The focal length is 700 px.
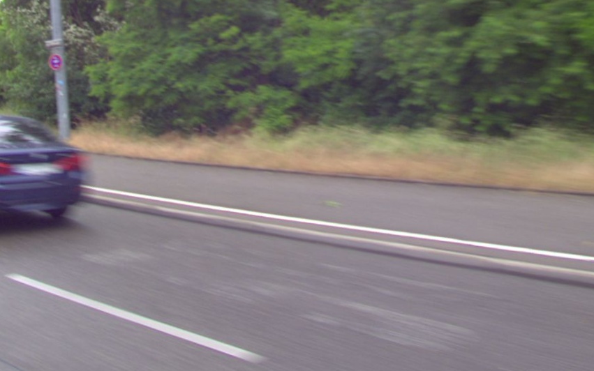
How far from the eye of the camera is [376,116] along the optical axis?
18.6m

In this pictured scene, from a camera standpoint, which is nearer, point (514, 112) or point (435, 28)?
point (514, 112)

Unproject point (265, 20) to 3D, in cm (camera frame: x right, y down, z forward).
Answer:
(-93, -470, 2014)

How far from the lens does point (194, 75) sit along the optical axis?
19.5 metres

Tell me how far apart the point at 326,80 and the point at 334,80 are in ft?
0.76

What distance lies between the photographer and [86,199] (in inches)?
301

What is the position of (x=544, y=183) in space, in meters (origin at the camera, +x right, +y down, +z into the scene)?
(3.33, -0.06, 10.03)

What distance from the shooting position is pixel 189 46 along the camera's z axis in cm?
1930

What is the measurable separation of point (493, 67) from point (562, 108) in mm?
1709

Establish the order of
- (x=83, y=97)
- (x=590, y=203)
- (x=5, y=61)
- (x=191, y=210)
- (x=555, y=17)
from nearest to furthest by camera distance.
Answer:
(x=590, y=203) → (x=191, y=210) → (x=555, y=17) → (x=83, y=97) → (x=5, y=61)

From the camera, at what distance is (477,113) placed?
51.2ft

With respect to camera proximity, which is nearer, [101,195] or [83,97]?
[101,195]

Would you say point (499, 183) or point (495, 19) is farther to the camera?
point (495, 19)

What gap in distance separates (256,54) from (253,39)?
1251mm

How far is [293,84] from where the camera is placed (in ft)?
75.9

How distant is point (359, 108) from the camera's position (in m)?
18.6

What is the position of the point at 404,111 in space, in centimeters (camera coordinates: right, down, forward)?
(264, -180, 1770)

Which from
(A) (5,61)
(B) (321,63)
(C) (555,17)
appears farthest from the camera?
(A) (5,61)

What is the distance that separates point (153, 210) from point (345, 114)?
9267mm

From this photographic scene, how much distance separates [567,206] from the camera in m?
8.88

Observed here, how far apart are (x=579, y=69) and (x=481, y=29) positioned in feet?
7.68

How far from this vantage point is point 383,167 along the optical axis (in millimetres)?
11277

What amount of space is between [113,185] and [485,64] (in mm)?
9039
